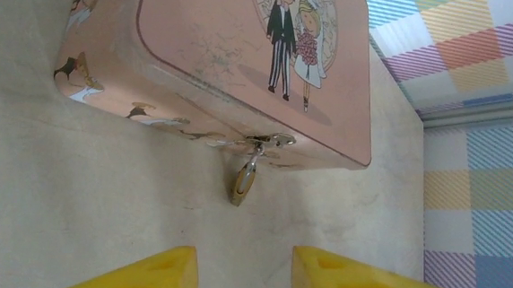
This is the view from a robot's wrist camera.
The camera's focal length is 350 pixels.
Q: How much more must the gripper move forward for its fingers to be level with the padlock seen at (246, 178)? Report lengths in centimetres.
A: roughly 16.3cm
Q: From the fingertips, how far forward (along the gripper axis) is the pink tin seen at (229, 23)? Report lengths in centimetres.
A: roughly 12.6cm
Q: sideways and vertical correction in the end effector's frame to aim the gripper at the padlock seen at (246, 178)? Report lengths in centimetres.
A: right by 0.3cm, down by 8.0cm
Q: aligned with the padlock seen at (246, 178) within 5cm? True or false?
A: false
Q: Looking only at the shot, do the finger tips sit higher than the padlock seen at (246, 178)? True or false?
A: false
